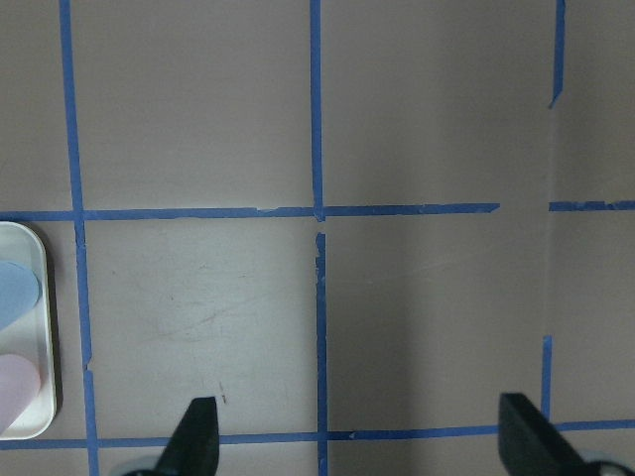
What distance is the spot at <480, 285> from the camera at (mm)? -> Somewhere near 481 millimetres.
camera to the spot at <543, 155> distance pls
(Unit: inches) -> Approximately 18.5 inches.
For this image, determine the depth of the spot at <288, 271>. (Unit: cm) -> Around 47.2 centimetres.
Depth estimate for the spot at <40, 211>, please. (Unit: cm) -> It's roughly 45.7 centimetres from the lens.
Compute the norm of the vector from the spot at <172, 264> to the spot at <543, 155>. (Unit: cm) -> They're about 39.5 centimetres apart.
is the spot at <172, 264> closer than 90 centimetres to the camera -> Yes
